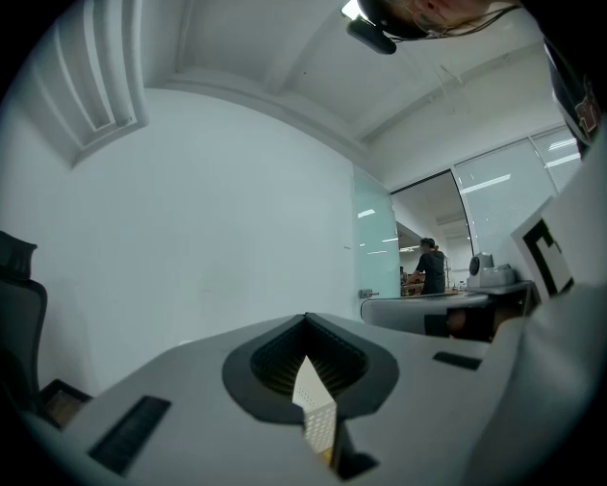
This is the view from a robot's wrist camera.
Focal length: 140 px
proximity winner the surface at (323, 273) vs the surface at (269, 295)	the surface at (269, 295)
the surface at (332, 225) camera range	1237 millimeters
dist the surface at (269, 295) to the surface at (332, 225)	764 millimeters
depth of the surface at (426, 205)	2276 millimeters
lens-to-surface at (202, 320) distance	629 millimeters
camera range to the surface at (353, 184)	1523 millimeters
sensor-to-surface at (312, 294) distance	1021 millimeters
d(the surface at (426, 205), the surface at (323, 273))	2711 millimeters
